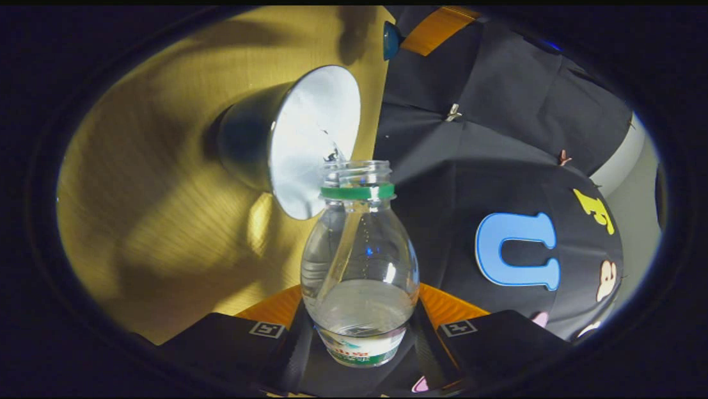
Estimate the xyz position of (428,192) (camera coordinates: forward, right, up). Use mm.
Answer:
(536, 217, 27)

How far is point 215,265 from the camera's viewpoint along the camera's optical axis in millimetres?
95

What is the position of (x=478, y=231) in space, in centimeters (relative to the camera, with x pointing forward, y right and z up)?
(44.2, 34.3, -9.1)

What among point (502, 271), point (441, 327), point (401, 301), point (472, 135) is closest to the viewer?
point (441, 327)

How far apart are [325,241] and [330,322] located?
51 millimetres

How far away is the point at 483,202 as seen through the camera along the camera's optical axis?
45.8cm

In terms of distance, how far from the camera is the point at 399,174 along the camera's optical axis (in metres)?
0.58

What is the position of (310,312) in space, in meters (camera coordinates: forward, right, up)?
(0.090, -0.026, -0.072)

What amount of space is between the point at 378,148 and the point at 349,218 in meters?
0.58

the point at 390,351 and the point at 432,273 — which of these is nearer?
the point at 390,351

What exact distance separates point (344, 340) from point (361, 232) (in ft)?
0.24

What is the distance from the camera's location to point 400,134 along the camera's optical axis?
0.61 m

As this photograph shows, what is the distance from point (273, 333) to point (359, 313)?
45 mm

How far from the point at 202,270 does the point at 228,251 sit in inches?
1.15

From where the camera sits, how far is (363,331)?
7.9cm

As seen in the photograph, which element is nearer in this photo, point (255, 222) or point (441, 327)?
point (441, 327)

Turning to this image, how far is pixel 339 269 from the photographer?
0.09 metres

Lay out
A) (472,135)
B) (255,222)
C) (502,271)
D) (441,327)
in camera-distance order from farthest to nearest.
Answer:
(472,135) > (502,271) > (255,222) > (441,327)

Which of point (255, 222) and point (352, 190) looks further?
point (255, 222)

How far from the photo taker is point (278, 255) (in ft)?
0.60

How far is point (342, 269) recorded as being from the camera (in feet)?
0.28

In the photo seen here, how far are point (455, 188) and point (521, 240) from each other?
0.28 metres

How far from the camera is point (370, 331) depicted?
0.08m
